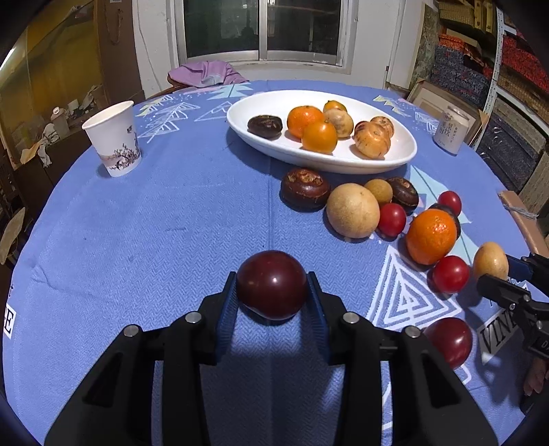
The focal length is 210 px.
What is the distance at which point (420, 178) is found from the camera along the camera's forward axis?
0.721ft

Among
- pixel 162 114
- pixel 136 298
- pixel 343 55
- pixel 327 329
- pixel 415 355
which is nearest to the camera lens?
pixel 415 355

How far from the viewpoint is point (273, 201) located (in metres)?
0.18

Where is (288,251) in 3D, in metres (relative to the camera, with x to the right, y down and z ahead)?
(0.012, 0.018, 0.151)

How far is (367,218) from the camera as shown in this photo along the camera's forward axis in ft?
0.47

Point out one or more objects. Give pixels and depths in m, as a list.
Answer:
- white oval plate (271,144): 0.176 m
- paper cup (115,137): 0.179 m
- dark red round fruit (271,286): 0.098 m

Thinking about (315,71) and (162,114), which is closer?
(162,114)

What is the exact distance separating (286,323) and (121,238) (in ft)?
0.50

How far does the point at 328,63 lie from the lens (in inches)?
43.61

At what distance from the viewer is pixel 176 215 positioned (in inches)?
6.76

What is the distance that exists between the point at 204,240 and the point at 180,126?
0.813 feet

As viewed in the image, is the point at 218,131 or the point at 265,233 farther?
the point at 218,131

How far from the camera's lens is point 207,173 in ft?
0.69

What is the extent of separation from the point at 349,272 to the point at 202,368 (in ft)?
0.38

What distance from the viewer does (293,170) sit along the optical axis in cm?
18.1

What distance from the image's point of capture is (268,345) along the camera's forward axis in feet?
0.35

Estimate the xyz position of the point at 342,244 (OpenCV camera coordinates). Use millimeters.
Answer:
(55, 14, 156)

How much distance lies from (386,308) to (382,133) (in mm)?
185
